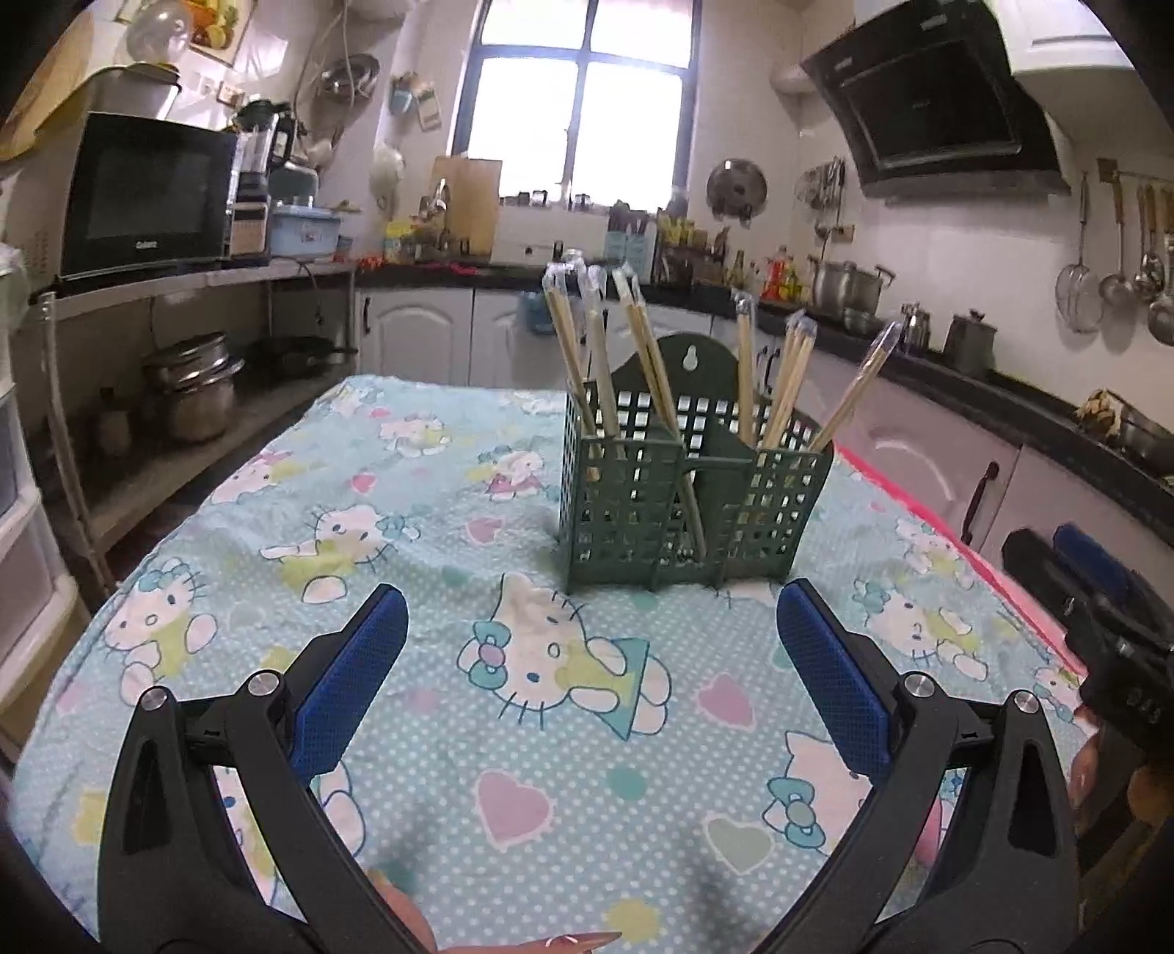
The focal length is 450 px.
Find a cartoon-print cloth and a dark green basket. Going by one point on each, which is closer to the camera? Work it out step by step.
Cartoon-print cloth: at (609, 756), depth ≈ 17.5 cm
Dark green basket: at (621, 518), depth ≈ 27.2 cm
Depths: 17.5 < 27.2
Closer to the camera: cartoon-print cloth
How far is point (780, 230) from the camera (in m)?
1.78
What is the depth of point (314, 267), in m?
1.01
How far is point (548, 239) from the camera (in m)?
1.79
